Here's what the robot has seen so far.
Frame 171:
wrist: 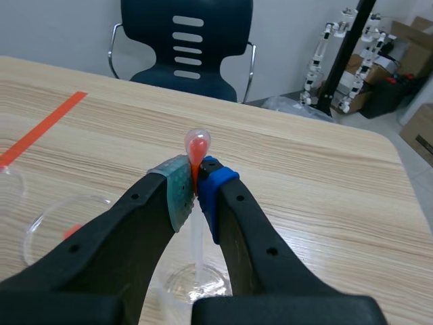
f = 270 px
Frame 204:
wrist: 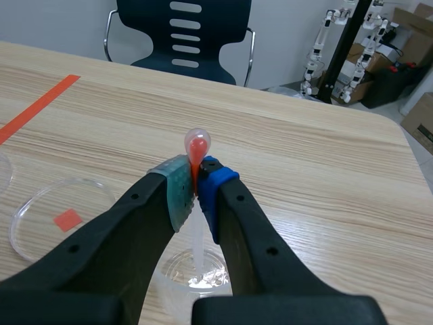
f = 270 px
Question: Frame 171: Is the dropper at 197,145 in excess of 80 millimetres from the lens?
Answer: Yes.

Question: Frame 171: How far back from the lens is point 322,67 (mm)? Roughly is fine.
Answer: 1598 millimetres.

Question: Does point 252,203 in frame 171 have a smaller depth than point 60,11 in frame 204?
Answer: Yes.

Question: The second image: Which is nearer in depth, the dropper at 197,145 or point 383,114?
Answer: The dropper at 197,145.

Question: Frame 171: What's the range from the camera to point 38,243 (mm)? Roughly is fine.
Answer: 259 millimetres.

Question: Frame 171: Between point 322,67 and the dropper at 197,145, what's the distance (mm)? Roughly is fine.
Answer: 1702 millimetres.

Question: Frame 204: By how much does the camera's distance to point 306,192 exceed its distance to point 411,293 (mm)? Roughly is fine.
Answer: 69 millimetres.

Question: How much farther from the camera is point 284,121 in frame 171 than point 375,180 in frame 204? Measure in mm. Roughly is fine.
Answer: 118 millimetres.

